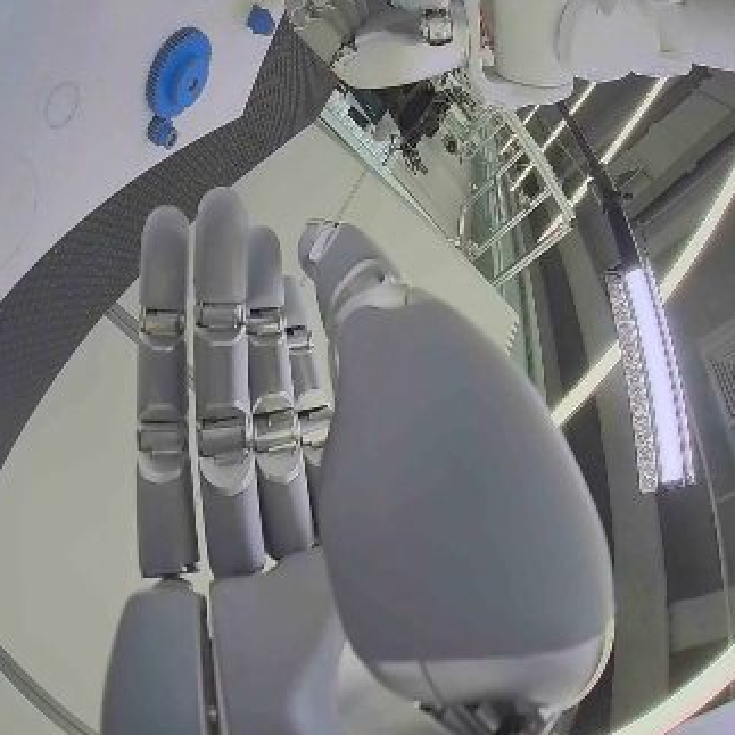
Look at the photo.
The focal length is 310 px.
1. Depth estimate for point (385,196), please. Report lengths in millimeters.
1215 millimeters.
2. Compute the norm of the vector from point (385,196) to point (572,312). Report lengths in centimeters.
217.2 centimeters.
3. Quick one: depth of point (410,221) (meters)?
1.236 meters.
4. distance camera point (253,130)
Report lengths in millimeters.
407 millimeters.
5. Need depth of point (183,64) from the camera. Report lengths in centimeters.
16.4 centimeters.
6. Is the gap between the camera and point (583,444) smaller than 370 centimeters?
Yes.
